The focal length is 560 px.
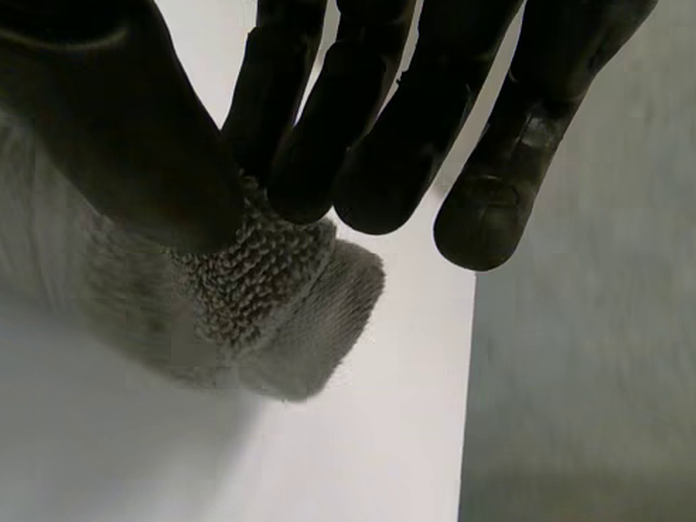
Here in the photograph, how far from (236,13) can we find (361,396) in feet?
1.353

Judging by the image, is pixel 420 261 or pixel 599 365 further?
pixel 599 365

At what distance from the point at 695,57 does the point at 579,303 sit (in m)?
0.273

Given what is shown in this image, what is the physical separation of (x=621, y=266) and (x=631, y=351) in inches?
4.51

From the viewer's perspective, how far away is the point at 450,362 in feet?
1.477

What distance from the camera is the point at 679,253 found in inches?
24.13

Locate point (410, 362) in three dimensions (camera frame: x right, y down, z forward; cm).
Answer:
(4.4, 7.3, 40.1)

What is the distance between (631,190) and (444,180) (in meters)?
0.187

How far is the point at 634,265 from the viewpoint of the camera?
62.9cm

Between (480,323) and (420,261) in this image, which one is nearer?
(420,261)

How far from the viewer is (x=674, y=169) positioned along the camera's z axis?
0.577 metres

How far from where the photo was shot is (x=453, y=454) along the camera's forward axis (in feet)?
1.252

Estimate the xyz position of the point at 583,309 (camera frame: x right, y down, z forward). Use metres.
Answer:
(0.271, 0.056, 0.666)

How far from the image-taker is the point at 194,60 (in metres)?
0.461

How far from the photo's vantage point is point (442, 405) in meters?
0.403

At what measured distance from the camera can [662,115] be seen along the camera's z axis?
557mm

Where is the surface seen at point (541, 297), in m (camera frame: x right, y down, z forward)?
(0.225, 0.043, 0.672)

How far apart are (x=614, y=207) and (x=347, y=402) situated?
1.380 feet

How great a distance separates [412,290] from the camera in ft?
1.540

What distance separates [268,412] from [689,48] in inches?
19.91
